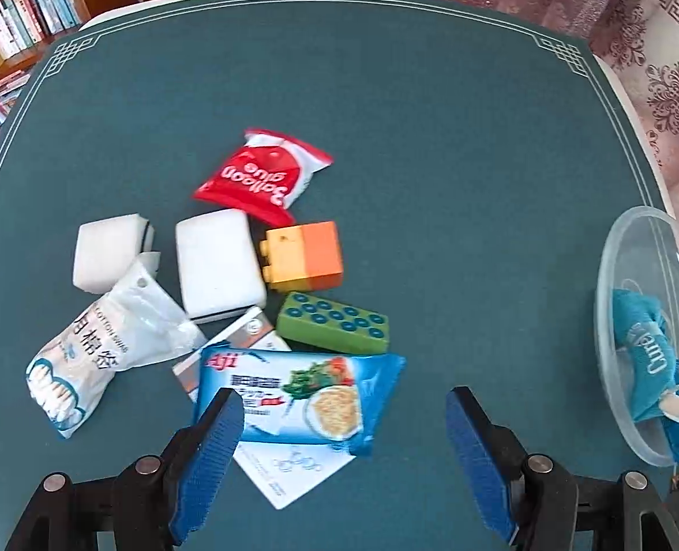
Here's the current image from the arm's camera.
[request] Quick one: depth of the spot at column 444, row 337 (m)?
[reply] 0.214 metres
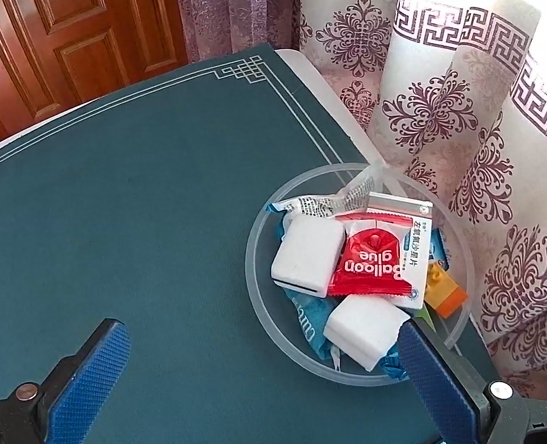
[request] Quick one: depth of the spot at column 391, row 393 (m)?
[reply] 0.258 metres
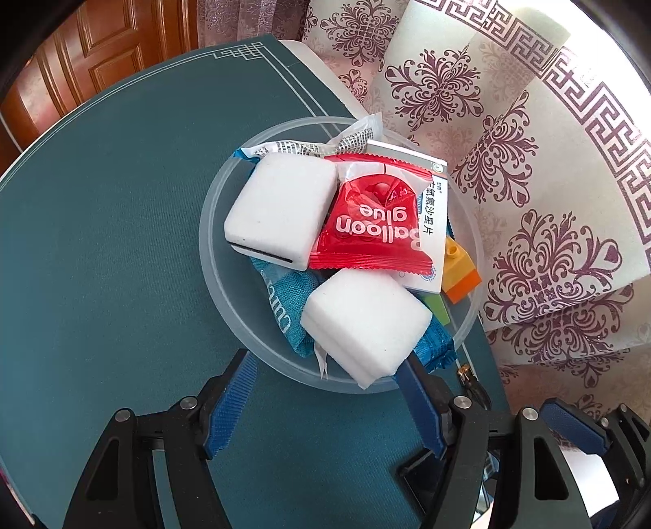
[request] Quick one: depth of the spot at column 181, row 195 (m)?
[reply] 0.177 metres
